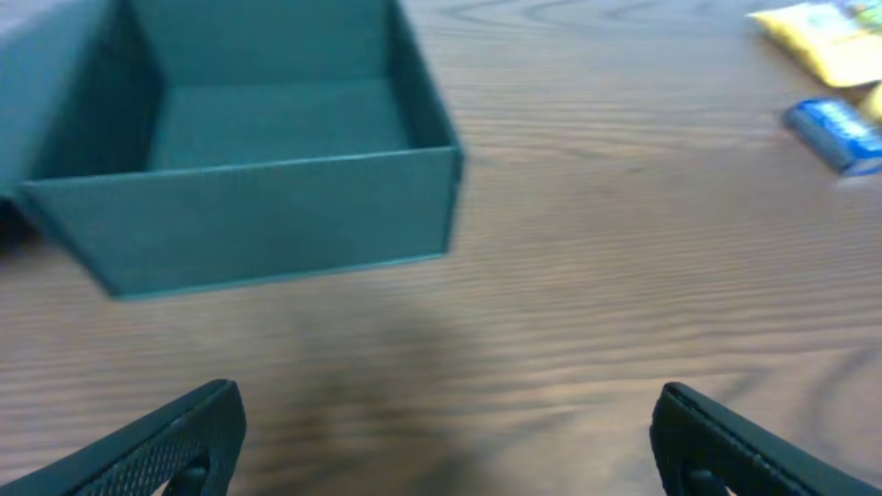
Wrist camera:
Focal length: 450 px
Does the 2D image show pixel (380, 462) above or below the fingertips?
In the 2D image, pixel (380, 462) is below the fingertips.
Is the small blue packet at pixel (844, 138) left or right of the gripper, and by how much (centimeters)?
Just about 32.8 cm to the right.
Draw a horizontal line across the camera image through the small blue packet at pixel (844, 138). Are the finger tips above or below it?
The finger tips appear below the small blue packet at pixel (844, 138) in the camera image.
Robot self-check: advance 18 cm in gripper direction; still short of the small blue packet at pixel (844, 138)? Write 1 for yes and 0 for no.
1
